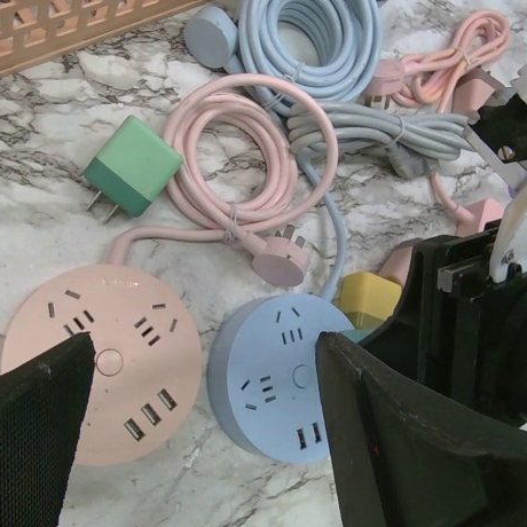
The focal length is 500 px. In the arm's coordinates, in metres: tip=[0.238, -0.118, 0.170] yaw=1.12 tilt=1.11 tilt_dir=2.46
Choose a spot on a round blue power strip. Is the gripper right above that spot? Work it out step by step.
Round blue power strip: at (262, 384)
Where the gripper would land: (108, 356)
Offset right in the image ≈ 0.094 m
Offset up in the image ≈ -0.016 m
Image right, in the arm's axes = (cos(yaw), sin(yaw)) = (cos(1.12), sin(1.12)) = (0.436, 0.900)
Image up, in the arm's axes = (-sin(yaw), cos(yaw)) = (-0.900, 0.436)
Move = offset right × image right + offset up × image up = 0.094 × (0.436, 0.900) + (-0.016) × (-0.900, 0.436) = (0.055, 0.078) m
Goal = tip + move = (0.238, -0.118) + (0.055, 0.078) = (0.293, -0.040) m
Distance to move = √(0.055² + 0.078²) = 0.095 m
Lined up (within 0.02 m)? 0.095 ≥ 0.02, so no
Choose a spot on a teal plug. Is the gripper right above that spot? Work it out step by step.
Teal plug: at (134, 165)
Where the gripper would land: (108, 356)
Offset right in the image ≈ 0.008 m
Offset up in the image ≈ 0.107 m
Image right, in the arm's axes = (cos(yaw), sin(yaw)) = (cos(1.12), sin(1.12)) = (0.436, 0.900)
Image up, in the arm's axes = (-sin(yaw), cos(yaw)) = (-0.900, 0.436)
Move = offset right × image right + offset up × image up = 0.008 × (0.436, 0.900) + 0.107 × (-0.900, 0.436) = (-0.093, 0.054) m
Goal = tip + move = (0.238, -0.118) + (-0.093, 0.054) = (0.145, -0.064) m
Distance to move = √((-0.093)² + 0.054²) = 0.108 m
Lined up (within 0.02 m)? 0.108 ≥ 0.02, so no
